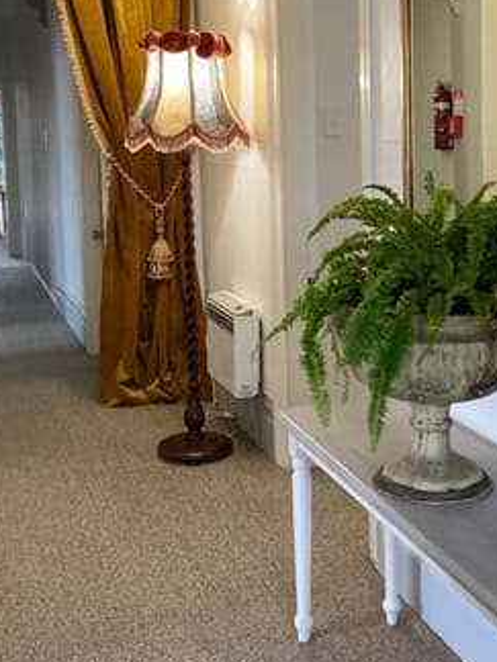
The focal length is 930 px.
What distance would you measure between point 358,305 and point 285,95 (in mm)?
1958

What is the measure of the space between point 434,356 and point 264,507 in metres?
1.93

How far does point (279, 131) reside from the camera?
3.53 meters

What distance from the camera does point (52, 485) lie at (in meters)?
3.85

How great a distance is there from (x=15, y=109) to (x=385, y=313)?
30.2 feet

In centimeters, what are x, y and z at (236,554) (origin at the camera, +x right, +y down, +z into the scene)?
(-3, 72, 315)

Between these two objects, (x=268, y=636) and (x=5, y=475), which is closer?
(x=268, y=636)

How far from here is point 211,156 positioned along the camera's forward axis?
14.6 feet

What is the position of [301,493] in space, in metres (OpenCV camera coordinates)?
(0.14, 0.41, 2.46)

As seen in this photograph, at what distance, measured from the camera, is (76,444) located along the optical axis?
4.32 meters

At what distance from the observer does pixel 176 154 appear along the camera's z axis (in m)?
4.38

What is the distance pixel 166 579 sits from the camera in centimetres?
303

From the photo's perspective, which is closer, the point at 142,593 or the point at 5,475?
the point at 142,593

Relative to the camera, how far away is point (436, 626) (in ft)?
8.59

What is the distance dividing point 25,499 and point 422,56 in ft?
7.63

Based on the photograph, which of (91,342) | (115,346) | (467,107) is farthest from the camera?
(91,342)

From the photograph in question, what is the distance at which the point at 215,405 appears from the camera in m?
4.63

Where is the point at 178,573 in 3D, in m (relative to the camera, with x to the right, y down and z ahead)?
(-0.21, 0.75, 3.06)

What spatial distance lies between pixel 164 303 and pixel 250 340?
2.86 feet

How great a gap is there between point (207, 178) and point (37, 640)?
8.03 ft

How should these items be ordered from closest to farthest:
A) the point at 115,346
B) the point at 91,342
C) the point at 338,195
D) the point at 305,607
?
1. the point at 305,607
2. the point at 338,195
3. the point at 115,346
4. the point at 91,342

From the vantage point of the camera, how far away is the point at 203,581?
2993 millimetres

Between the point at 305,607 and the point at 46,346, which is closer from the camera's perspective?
the point at 305,607
